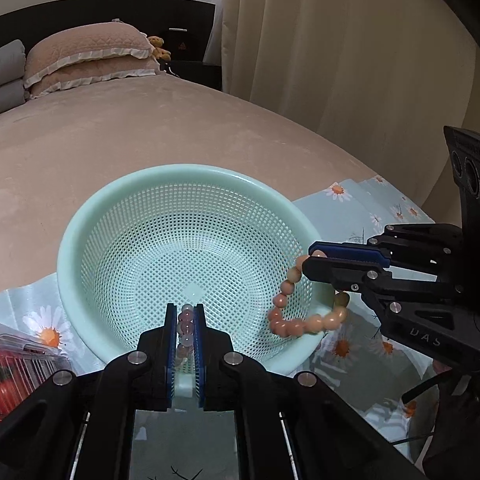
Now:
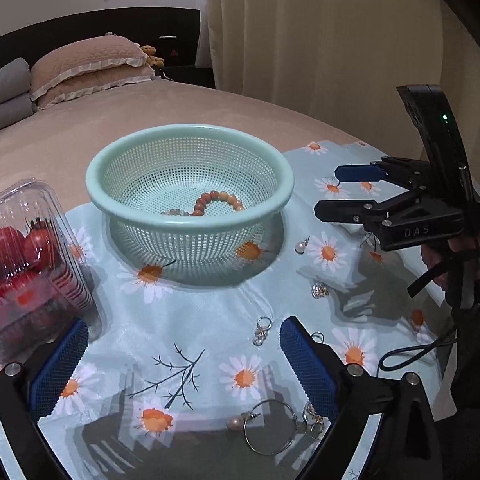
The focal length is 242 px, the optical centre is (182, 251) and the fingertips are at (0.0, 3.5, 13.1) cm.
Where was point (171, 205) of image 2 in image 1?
[170, 279]
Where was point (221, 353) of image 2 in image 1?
[217, 473]
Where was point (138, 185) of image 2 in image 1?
[130, 241]
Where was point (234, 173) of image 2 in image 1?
[247, 230]
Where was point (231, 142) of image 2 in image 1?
[244, 194]
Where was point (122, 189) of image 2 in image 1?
[111, 246]
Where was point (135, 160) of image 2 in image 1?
[127, 213]
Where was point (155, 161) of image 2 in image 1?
[153, 210]
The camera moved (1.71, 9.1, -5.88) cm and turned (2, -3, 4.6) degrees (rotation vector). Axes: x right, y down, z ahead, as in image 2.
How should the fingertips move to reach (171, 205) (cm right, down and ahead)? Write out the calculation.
Match in image 1: (170, 279)
Lens distortion: small
Without the rotation = (170, 279) rotated by (-2, 3, -4.6) degrees = (185, 288)
Disparity in y = 288 − 205 = 83 px
Pixels from centre = 288 − 251 = 37 px
Depth = (focal length × move down − pixels from centre × move ahead) ÷ disparity = (242 × 9.1 − 37 × (-5.88)) ÷ 83 = (2202.2 − (-217.56)) ÷ 83 = 2419.76 ÷ 83 = 29.2 cm
Right of the camera = (x − centre x) × depth ÷ focal length = (171 − 182) × 29.2 ÷ 242 = -1.3 cm
Down from the camera = (y − centre y) × depth ÷ focal length = (205 − 251) × 29.2 ÷ 242 = -5.6 cm
From the fingertips = (right, down, depth) − fingertips = (-1.3, -5.6, 29.2) − (0.0, 3.5, 13.1) = (-1.3, -9.1, 16.1) cm
Between the fingers? no
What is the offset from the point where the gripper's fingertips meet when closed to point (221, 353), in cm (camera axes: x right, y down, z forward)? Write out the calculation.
Match in image 1: (217, 473)
Lens distortion: too large to triangulate
Estimated depth ≈ 17.5 cm
Right of the camera ≈ 3.0 cm
Down from the camera ≈ 7.9 cm
From the fingertips = (right, down, depth) − fingertips = (3.0, 7.9, 17.5) − (0.0, 3.5, 13.1) = (3.0, 4.4, 4.4) cm
Between the fingers? no
